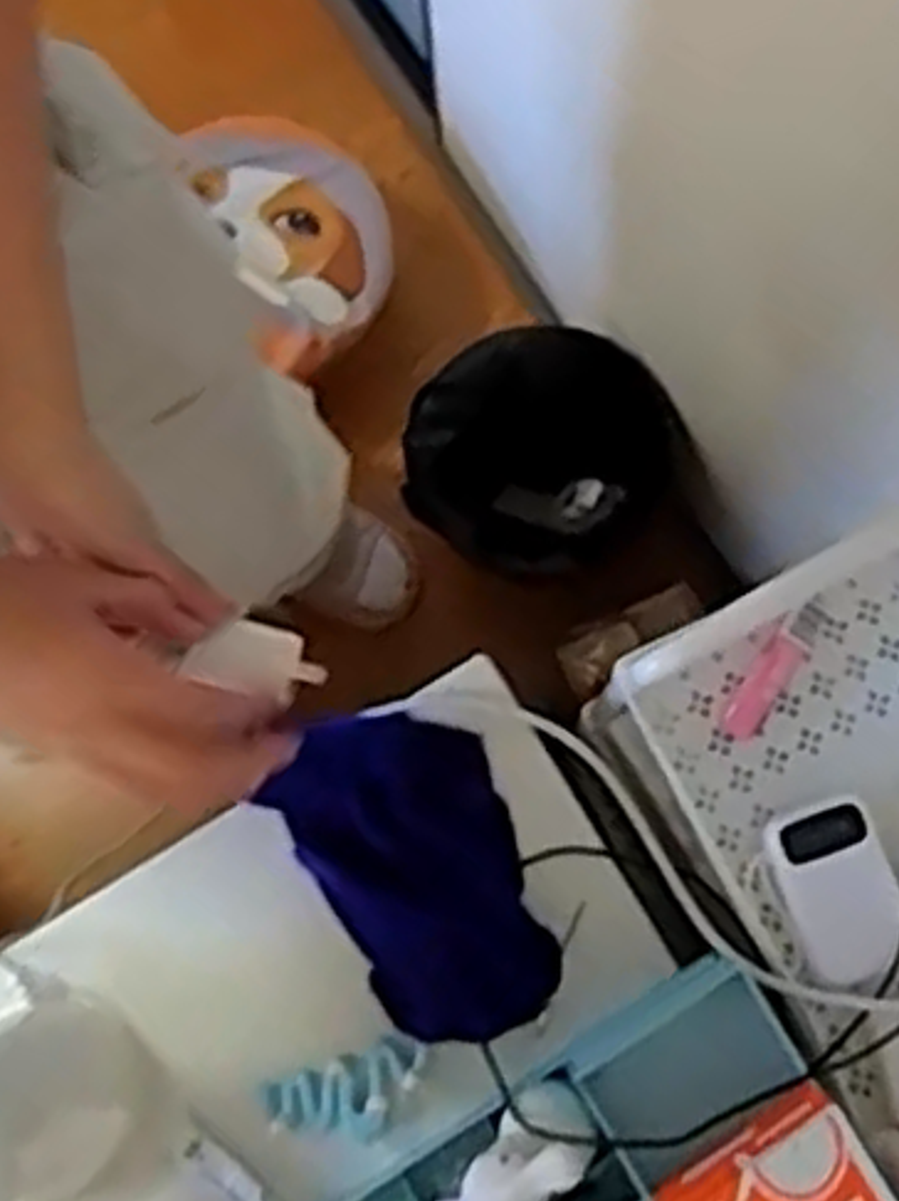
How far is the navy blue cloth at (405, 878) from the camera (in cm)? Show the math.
Endpoints: (334, 719), (526, 1026)
Physical size ≈ 22.0 cm
Apparent size = √((526 − 334)² + (1026 − 719)²) = 362 px
Focal length ≈ 1420 px
Depth = focal length × physical size ÷ apparent size = 1420 × 22.0 ÷ 362 = 86.3 cm
